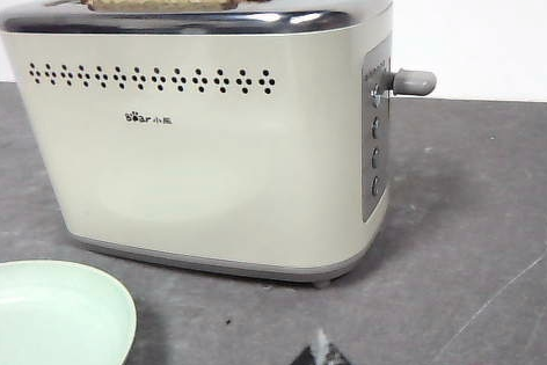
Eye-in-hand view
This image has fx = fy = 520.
1. Which vertical edge of the frame is not the closest one to the round mint-green plate at (37,337), right or left?
right
2. If the wrist camera were remounted upside down, on which side of the gripper would the toaster show up in its photos, left or right?
right
